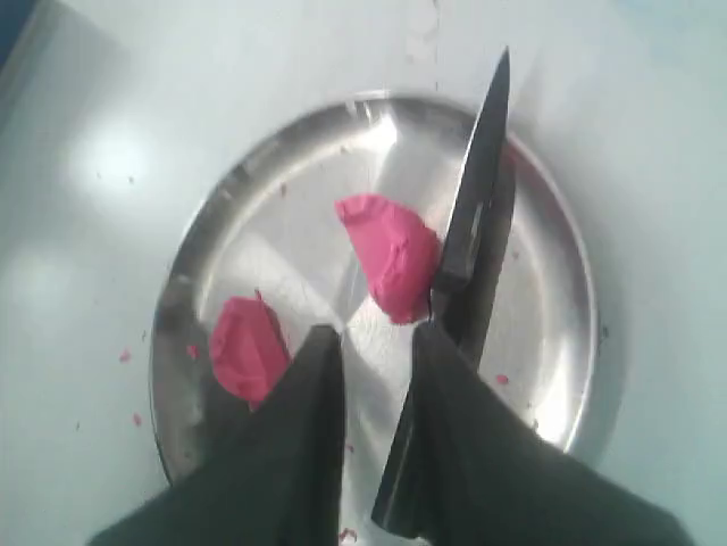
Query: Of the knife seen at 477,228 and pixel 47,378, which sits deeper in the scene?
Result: Pixel 47,378.
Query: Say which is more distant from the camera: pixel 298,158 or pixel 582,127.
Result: Pixel 298,158.
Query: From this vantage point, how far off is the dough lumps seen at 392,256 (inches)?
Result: 11.2 inches.
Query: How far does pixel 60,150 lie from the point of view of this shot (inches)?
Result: 19.9 inches.
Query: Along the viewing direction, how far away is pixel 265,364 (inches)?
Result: 12.3 inches.
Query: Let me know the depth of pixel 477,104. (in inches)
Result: 12.6 inches.
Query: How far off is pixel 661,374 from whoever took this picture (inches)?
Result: 9.6 inches.
